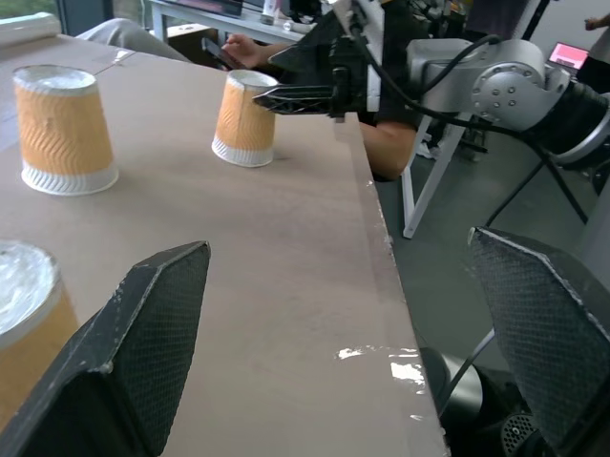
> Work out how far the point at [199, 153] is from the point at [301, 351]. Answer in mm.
263 mm
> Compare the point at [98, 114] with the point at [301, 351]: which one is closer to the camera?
the point at [301, 351]
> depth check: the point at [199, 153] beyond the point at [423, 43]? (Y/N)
Y
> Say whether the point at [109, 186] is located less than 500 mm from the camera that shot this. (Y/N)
Y
